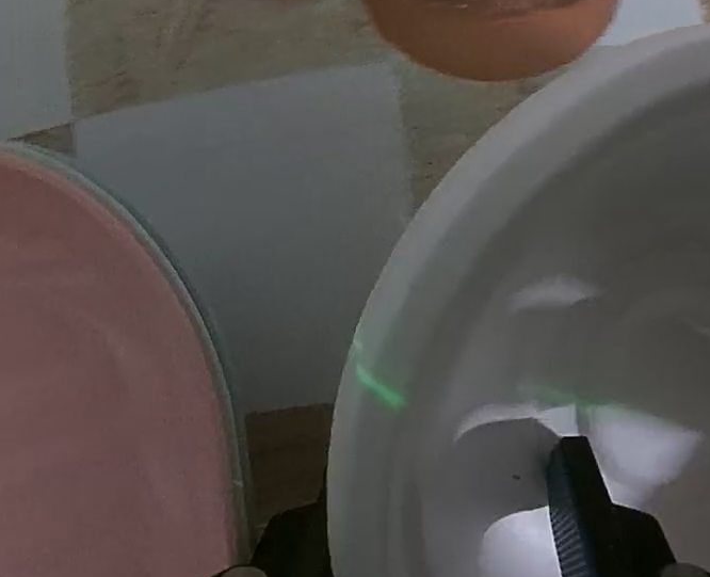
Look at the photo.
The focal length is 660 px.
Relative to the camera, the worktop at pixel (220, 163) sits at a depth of 4.3 inches.
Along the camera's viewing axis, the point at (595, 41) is 4.1 inches out.
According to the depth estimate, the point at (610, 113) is 2.6 inches from the camera.
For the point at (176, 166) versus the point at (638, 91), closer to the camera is the point at (638, 91).
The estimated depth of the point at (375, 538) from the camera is 2.9 inches.
